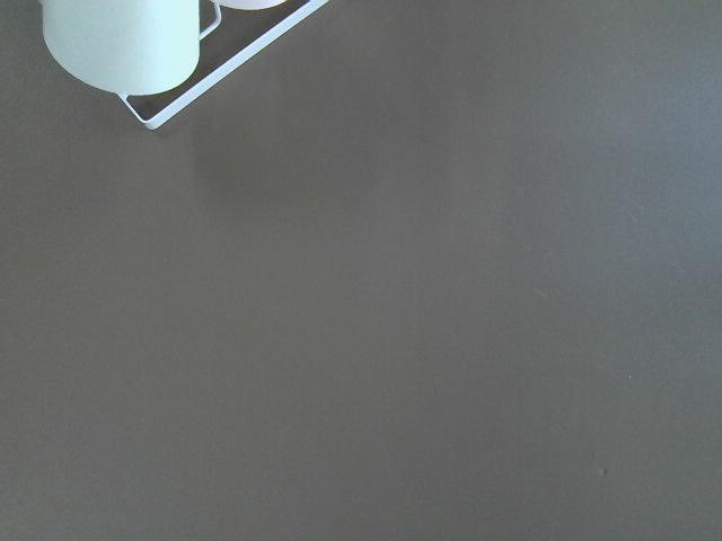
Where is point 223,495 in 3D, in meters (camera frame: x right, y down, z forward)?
(-0.093, 0.150, 0.354)

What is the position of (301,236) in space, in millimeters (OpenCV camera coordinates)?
(-42, -26, 369)

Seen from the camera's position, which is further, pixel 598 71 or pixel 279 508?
pixel 598 71

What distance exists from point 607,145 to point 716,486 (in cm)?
26.6

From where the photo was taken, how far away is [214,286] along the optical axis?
362 mm

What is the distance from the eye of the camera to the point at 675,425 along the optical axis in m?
0.386

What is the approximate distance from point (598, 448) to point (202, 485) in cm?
28.0

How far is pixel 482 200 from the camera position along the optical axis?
383 millimetres

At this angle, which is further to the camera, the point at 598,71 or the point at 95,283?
the point at 598,71

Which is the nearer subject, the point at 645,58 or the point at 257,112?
the point at 257,112

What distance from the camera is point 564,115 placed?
1.288ft

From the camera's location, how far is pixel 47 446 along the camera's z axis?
0.346m

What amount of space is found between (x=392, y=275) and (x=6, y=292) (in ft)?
0.854

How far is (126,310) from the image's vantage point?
0.355m

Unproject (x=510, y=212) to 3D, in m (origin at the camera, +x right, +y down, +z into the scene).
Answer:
(0.109, -0.045, 0.384)

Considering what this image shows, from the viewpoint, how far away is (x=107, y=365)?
13.86 inches

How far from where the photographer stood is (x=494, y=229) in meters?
0.382

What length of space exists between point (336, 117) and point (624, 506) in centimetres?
35.0

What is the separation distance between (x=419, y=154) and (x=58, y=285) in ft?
0.869

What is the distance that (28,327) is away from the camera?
0.349 m

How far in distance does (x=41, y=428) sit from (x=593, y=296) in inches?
15.53
